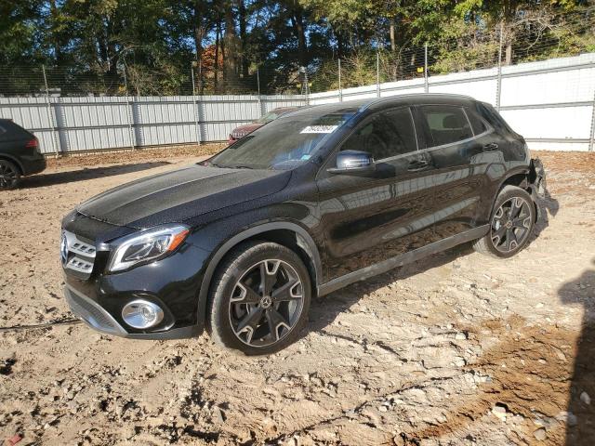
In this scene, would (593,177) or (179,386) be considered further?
(593,177)

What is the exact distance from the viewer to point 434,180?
372cm

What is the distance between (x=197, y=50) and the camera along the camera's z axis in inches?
1130

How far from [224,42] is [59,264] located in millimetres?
27340

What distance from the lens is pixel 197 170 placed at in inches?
143

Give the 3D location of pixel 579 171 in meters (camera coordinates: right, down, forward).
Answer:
(5.46, -1.00, 8.66)

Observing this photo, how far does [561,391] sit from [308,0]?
88.1ft

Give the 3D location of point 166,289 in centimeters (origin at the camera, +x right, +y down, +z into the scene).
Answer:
(-73, 37, 250)

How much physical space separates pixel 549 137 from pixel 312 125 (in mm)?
10661

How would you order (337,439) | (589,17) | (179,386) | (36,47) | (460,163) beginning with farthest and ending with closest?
1. (36,47)
2. (589,17)
3. (460,163)
4. (179,386)
5. (337,439)

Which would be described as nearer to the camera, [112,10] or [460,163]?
[460,163]

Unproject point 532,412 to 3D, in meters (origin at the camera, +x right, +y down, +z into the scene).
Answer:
(1.21, 0.97, 2.30)

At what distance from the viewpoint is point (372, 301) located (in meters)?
3.72

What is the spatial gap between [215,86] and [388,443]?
22425mm

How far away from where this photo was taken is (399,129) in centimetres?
364

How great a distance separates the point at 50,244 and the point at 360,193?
4.32 meters

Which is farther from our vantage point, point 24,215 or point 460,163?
point 24,215

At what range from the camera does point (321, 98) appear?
838 inches

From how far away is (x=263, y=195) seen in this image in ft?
9.42

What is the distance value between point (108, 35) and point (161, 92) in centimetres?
499

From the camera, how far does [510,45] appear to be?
52.0 ft

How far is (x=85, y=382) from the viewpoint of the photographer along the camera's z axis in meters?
2.77

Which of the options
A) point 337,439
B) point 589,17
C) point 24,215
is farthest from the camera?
point 589,17
